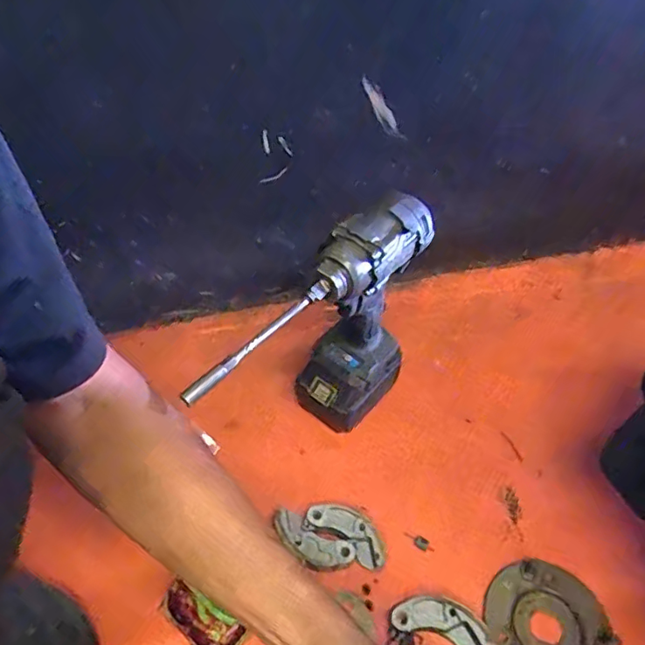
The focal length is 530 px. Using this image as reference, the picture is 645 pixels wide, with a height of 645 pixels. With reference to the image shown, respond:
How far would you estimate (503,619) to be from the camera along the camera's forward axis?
479 mm

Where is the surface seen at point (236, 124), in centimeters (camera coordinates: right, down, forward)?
(-8.4, -19.2, 51.6)

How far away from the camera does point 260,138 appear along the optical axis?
53.6cm

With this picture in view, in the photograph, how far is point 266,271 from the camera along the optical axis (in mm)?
689

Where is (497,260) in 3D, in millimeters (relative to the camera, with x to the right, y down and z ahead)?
(275, -97, 835)

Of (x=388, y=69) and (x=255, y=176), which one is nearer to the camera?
(x=388, y=69)

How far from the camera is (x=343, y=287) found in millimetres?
439

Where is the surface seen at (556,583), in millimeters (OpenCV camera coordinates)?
(218, 244, 497)

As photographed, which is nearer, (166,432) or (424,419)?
(166,432)

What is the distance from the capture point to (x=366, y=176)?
24.35 inches

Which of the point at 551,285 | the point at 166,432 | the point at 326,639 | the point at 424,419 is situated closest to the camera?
the point at 326,639

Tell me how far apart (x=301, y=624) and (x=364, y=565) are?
19.4 cm

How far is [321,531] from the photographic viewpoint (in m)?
0.514

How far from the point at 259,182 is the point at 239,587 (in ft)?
1.318

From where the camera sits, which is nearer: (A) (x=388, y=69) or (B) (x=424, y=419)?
(A) (x=388, y=69)

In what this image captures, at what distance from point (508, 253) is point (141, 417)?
631 millimetres

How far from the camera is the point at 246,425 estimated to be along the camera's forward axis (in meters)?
0.607

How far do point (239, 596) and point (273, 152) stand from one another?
0.413 meters

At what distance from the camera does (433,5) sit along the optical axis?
1.210 feet

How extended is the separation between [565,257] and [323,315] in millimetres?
385

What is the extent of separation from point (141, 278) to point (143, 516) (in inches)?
13.91

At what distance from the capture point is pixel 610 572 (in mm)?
500

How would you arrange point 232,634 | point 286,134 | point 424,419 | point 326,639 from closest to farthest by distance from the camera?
point 326,639 → point 232,634 → point 286,134 → point 424,419
